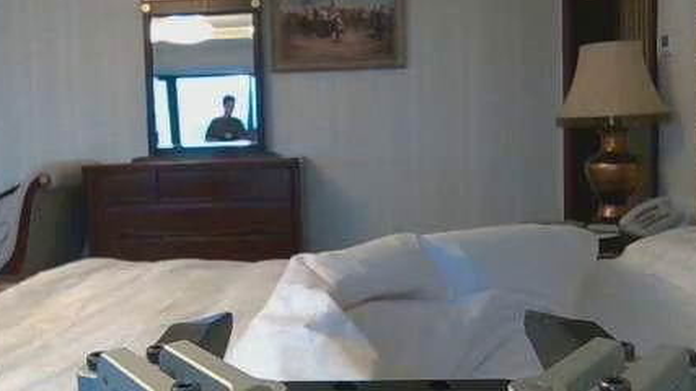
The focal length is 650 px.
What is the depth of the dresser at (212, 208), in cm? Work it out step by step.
Real size ~ 112.5 cm
Opposite edges: (88, 208), (300, 208)
Size in the image = 300 - 88 = 212 px
Distance from the camera = focal length * real size / size in the image = 650 * 112.5 / 212 = 344.9 cm
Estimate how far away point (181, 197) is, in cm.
338.8
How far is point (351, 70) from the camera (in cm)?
382.0
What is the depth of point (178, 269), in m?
1.743
